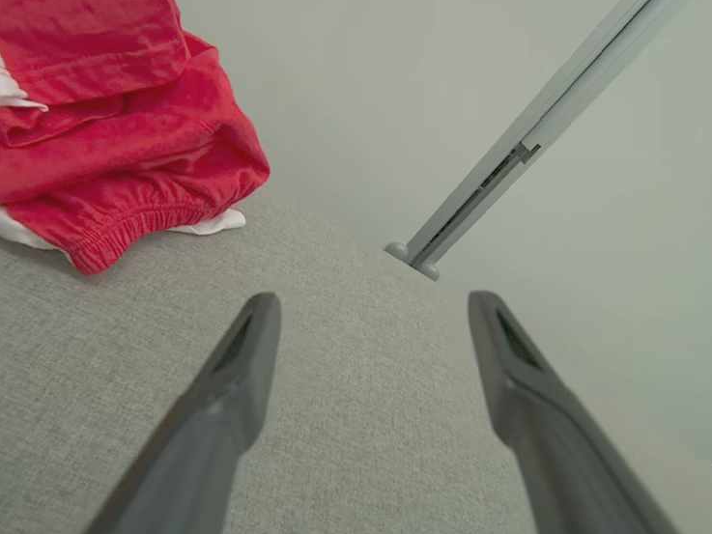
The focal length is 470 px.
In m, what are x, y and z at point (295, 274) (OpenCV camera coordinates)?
(-0.041, 0.005, 0.329)

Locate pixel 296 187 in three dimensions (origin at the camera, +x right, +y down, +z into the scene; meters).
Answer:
(-0.098, -0.130, 0.789)

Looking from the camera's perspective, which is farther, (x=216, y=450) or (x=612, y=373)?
(x=612, y=373)

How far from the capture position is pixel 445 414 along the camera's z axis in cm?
30.9

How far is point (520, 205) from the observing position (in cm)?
78.4

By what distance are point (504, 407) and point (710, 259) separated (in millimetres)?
959

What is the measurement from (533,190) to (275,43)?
0.458m

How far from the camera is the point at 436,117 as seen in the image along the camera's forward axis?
2.349ft

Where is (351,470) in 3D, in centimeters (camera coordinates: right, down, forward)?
(-0.2, 10.1, 23.2)

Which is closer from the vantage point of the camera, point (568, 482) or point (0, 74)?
point (568, 482)

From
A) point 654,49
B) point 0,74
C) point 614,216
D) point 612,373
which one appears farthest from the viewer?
point 612,373

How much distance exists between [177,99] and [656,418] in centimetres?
119.2

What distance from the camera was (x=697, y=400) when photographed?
39.35 inches

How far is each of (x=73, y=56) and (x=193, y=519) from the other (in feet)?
0.773

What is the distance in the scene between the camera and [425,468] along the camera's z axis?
0.856 ft

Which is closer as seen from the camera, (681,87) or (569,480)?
(569,480)

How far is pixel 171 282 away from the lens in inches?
10.12

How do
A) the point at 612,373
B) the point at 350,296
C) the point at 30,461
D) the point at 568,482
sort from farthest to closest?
the point at 612,373 → the point at 350,296 → the point at 30,461 → the point at 568,482

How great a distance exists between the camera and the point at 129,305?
0.231 m

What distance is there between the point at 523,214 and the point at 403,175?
0.714 ft

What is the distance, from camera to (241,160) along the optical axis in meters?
0.283

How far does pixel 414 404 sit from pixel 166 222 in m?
0.181

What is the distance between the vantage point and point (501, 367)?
8.1cm
